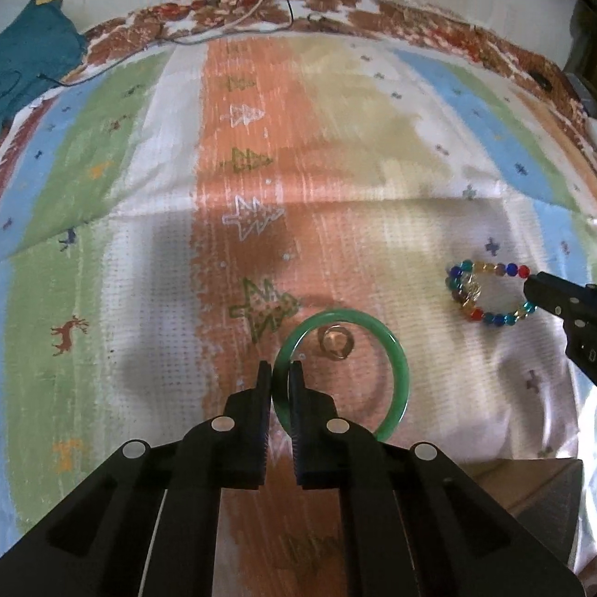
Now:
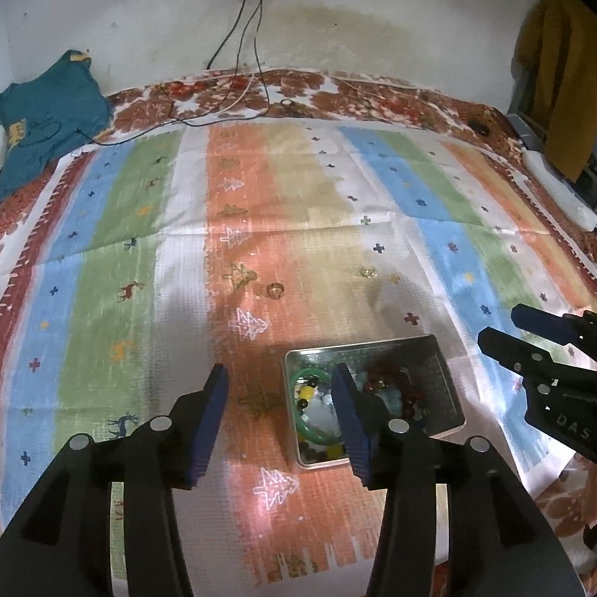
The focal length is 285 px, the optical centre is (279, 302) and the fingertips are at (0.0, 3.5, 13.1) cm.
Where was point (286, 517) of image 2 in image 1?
out of view
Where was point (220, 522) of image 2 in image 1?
out of view
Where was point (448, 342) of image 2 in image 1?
[564, 419]
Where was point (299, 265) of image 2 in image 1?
[377, 279]
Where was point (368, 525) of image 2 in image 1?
out of view
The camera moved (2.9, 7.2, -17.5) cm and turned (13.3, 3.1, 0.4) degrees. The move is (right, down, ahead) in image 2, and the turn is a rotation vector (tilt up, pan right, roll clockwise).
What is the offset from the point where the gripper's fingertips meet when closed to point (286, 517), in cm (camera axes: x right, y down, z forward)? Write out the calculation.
Match in image 1: out of view, so can't triangulate
Depth ≈ 18.8 cm
Right of the camera ≈ 0.6 cm
Down from the camera ≈ 18.0 cm
From the fingertips = (right, down, depth) − fingertips = (0.6, 18.0, 18.8) − (0.0, 3.5, 13.1) = (0.6, 14.5, 5.7) cm
If I closed now, would that point be between the fingertips? no
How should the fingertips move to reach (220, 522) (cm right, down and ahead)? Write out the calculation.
Match in image 1: out of view, so can't triangulate
Depth ≈ 17.8 cm
Right of the camera ≈ -4.8 cm
Down from the camera ≈ 18.0 cm
From the fingertips = (right, down, depth) − fingertips = (-4.8, 18.0, 17.8) − (0.0, 3.5, 13.1) = (-4.8, 14.5, 4.7) cm
If I closed now, would that point be between the fingertips? no
